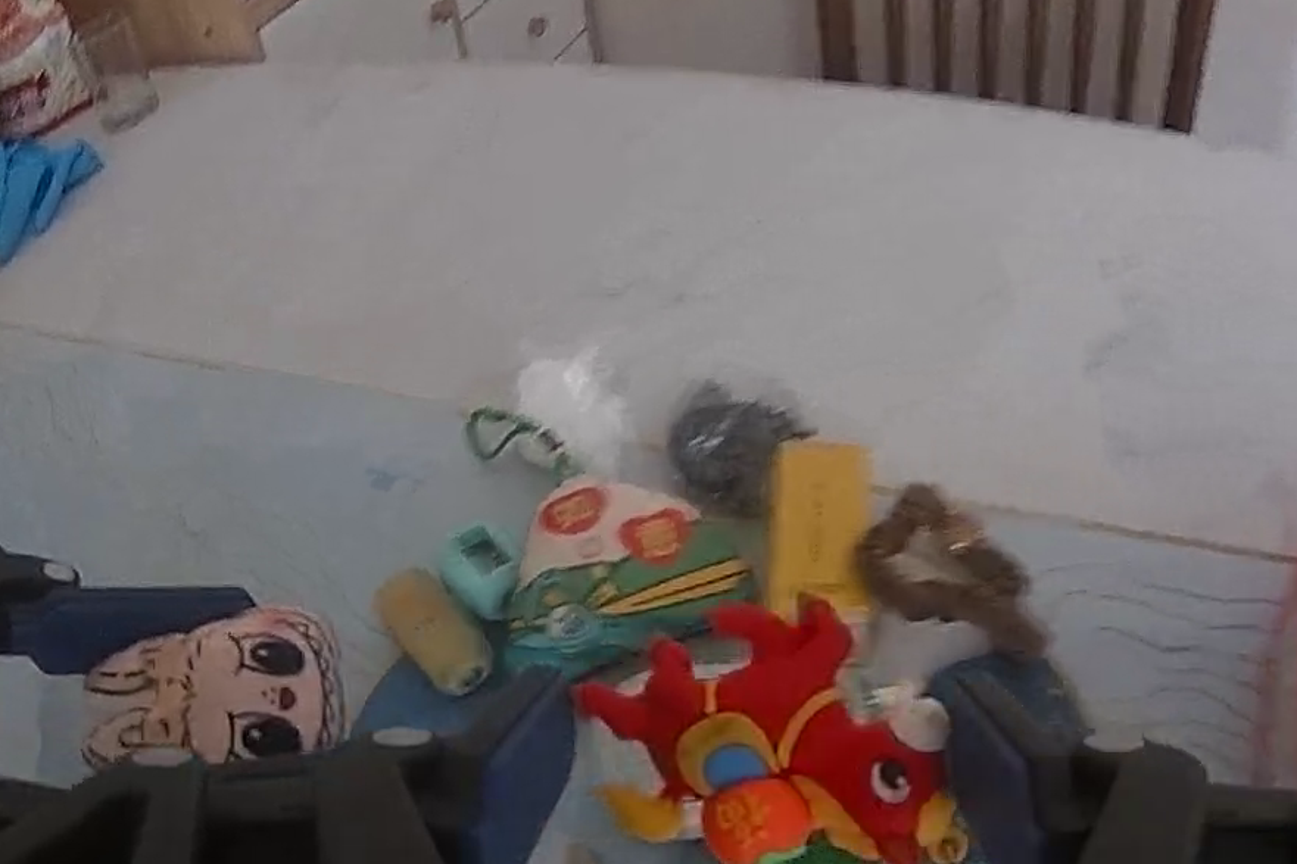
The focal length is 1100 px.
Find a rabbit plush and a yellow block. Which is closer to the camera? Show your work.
Rabbit plush: at (224, 686), depth ≈ 17.6 cm
Yellow block: at (819, 529), depth ≈ 34.7 cm
Comparison: 17.6 < 34.7
Closer: rabbit plush
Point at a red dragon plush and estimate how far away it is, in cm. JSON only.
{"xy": [791, 742], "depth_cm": 13.0}
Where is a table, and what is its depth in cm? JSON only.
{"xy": [791, 200], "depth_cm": 53.9}
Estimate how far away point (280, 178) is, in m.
0.609
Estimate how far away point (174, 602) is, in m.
0.192
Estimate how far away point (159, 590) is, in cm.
19.2
